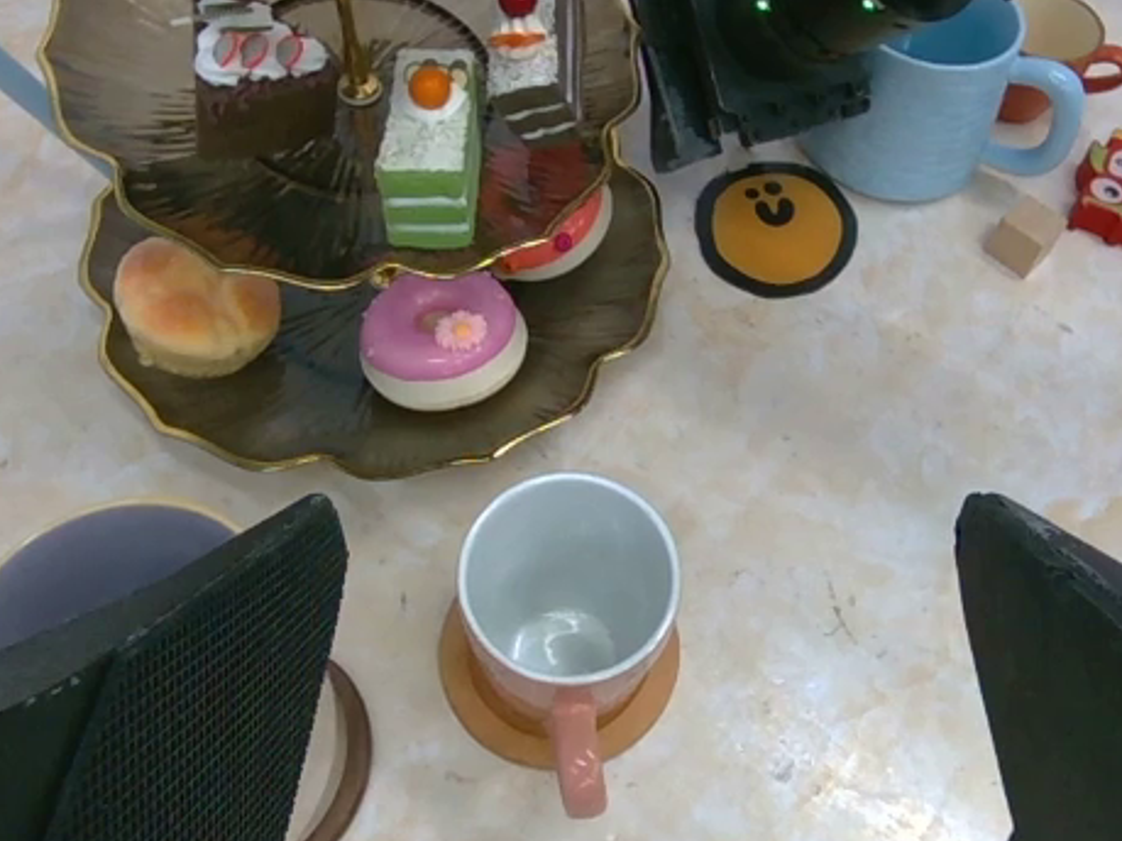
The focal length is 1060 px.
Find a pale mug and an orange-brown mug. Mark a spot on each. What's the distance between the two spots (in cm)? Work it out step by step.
Pale mug: at (903, 152), depth: about 52.5 cm
Orange-brown mug: at (1069, 35), depth: about 56.1 cm
Difference across the image: about 12.1 cm
Depth difference = 56.1 - 52.5 = 3.6 cm
Distance = sqrt(difference across the image^2 + depth difference^2) = sqrt(12.1^2 + 3.6^2) = 12.6 cm
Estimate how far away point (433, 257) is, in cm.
34.6
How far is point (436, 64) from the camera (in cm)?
34.0
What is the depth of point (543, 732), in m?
0.377
